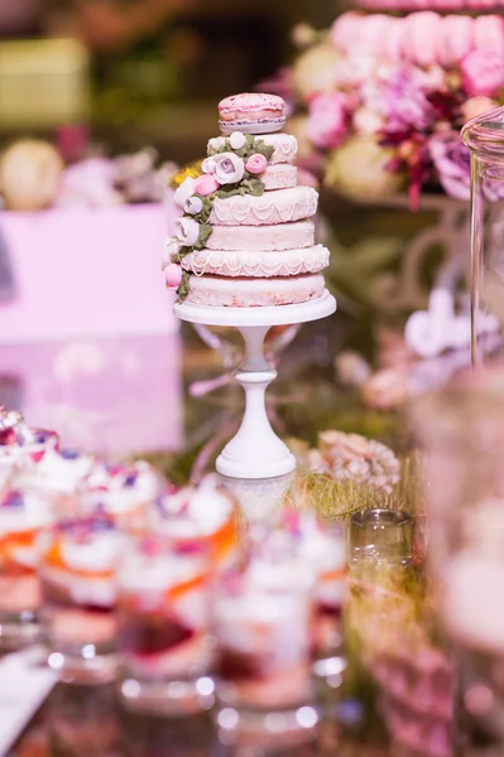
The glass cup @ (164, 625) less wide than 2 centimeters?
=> no
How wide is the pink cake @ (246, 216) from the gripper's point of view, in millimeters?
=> 78 millimeters
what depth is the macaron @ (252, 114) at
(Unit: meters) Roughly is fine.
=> 1.21 meters
